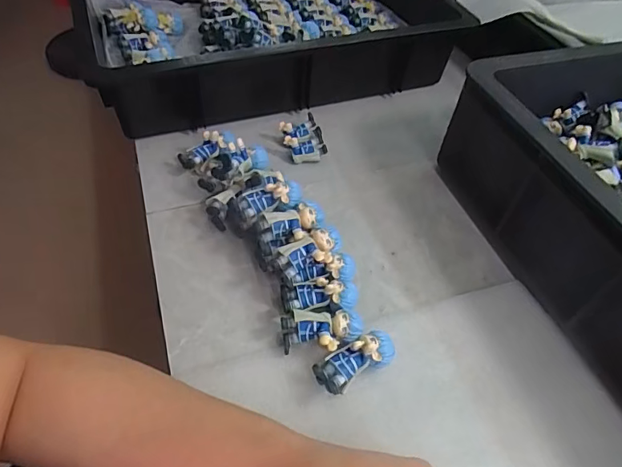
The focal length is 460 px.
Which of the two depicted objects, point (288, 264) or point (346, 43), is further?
point (346, 43)

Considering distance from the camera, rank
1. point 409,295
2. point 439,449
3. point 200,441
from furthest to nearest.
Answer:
point 409,295 > point 439,449 > point 200,441

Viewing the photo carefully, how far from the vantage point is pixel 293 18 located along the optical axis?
2.178 feet

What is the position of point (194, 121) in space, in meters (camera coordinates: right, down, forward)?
(-0.133, -0.127, 0.520)

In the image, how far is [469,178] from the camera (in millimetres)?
476

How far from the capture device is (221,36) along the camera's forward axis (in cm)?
56.8

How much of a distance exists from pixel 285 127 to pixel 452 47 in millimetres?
257

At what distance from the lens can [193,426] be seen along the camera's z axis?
0.848 feet

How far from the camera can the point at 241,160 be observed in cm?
43.4

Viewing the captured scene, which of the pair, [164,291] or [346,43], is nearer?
[164,291]

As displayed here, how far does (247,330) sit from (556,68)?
15.57 inches

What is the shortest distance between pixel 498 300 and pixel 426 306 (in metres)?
0.065

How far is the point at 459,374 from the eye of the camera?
14.05 inches

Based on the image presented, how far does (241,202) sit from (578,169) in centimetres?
26.8

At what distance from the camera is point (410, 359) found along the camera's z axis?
1.180 ft

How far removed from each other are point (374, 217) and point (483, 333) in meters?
0.148

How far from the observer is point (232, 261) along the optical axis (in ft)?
1.343

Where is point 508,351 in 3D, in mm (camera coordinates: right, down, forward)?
(161, 97, 372)

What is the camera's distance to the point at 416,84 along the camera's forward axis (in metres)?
0.607

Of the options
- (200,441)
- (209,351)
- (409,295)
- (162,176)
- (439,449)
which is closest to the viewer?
(200,441)

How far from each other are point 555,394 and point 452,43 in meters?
0.427

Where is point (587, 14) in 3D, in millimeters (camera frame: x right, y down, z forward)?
(374, -296, 617)

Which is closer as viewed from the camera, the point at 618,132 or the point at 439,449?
the point at 439,449
